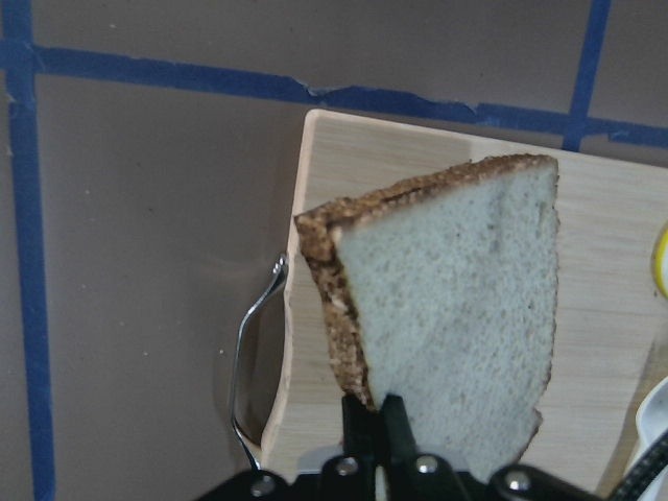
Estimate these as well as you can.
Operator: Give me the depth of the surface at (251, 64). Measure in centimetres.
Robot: 19.4 centimeters, roughly.
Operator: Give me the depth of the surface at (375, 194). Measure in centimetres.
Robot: 13.3 centimeters, roughly.
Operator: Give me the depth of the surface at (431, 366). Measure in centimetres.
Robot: 15.0 centimeters, roughly.
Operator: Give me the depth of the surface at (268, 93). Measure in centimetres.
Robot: 19.8 centimeters, roughly.
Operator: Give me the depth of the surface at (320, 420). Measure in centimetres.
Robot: 22.9 centimeters, roughly.
